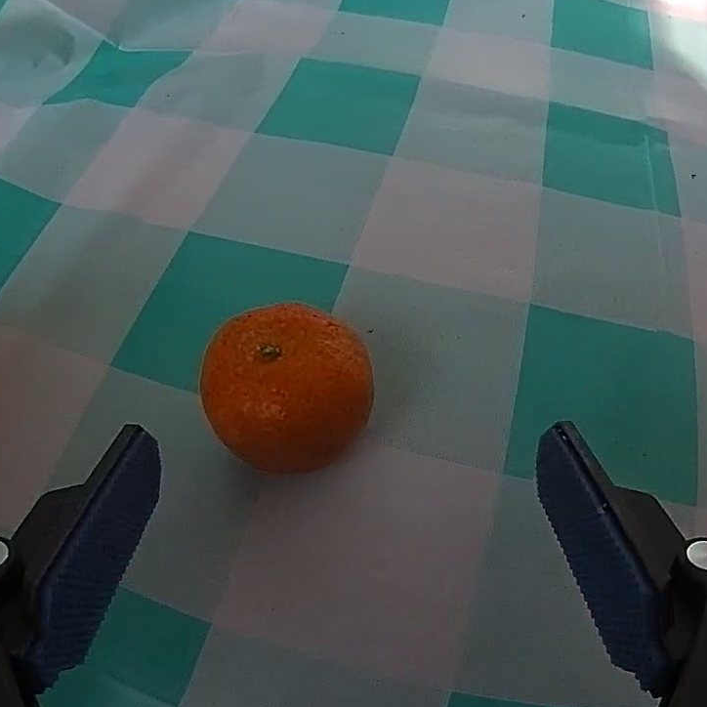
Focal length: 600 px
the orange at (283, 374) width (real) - 39 mm
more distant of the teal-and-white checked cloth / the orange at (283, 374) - The teal-and-white checked cloth
